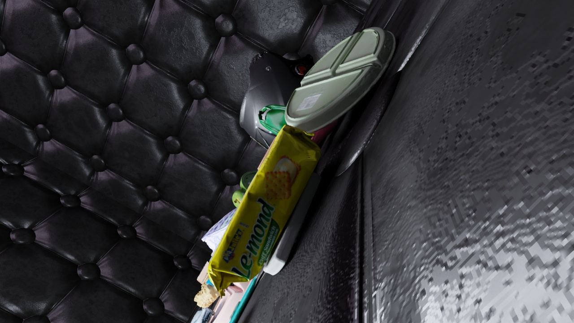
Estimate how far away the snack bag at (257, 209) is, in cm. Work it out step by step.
Endpoints: (305, 132), (220, 295)
Physical size: about 26.1 cm
Apparent size = sqrt((305 - 220)^2 + (295 - 132)^2) = 184 px
Focal length: about 410 px
Distance = focal length * physical size / apparent size = 410 * 26.1 / 184 = 58.2 cm
